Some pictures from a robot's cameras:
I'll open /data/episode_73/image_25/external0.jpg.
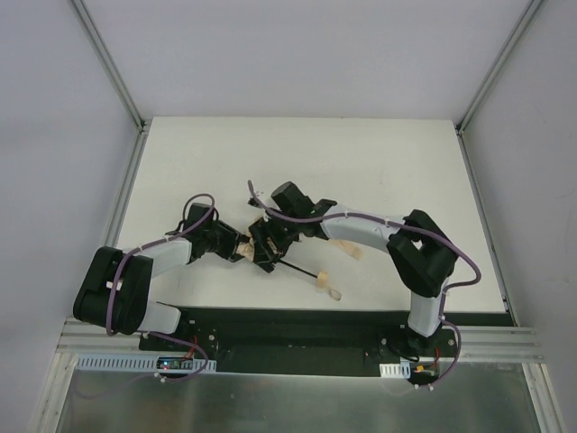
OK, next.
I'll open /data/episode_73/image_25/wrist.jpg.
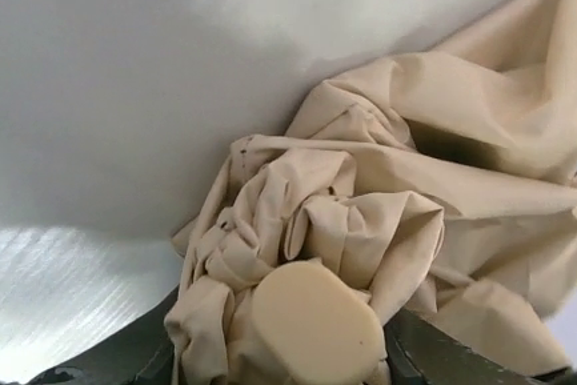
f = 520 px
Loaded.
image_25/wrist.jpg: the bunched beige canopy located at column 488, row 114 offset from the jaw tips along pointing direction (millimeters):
18
